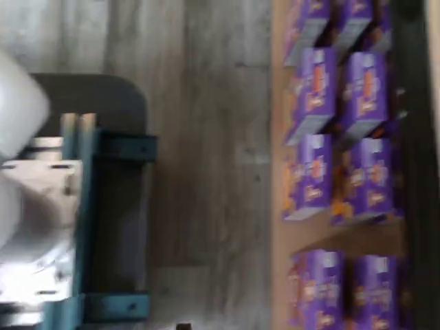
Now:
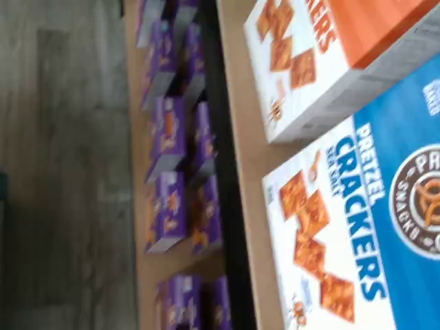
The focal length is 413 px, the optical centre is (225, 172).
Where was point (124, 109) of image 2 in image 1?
[265, 66]
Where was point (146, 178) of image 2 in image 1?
[285, 140]
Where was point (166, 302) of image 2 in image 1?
[303, 275]
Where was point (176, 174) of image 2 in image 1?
[322, 138]
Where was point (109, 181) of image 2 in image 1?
[247, 143]
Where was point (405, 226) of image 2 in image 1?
out of view
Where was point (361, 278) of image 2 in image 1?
out of view
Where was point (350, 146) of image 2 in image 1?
out of view
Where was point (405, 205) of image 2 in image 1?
out of view
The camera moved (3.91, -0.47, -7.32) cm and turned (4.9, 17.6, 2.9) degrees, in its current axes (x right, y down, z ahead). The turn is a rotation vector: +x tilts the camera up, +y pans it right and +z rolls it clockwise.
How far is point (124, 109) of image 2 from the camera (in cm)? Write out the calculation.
In image 1: (265, 66)
Lens distortion: small
Without the rotation = (265, 66) rotated by (-4.9, -17.6, -2.9) degrees = (133, 103)
Shift in x = 133 - 124 = 9 px, too small to triangulate
Estimated depth ≈ 115.4 cm
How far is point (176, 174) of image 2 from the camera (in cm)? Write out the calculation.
In image 1: (322, 138)
Lens distortion: small
Without the rotation = (322, 138) rotated by (-4.9, -17.6, -2.9) degrees = (192, 172)
Shift in x = 192 - 176 = 16 px
Pixels from centre = 192 - 225 = -33 px
Depth = (focal length · move right - pixels from centre · move ahead) / shift = (413 · 3.91 - (-33) · (-7.32)) / 16 = (1614.83 - 241.56) / 16 = 1373.27 / 16 = 85.8 cm
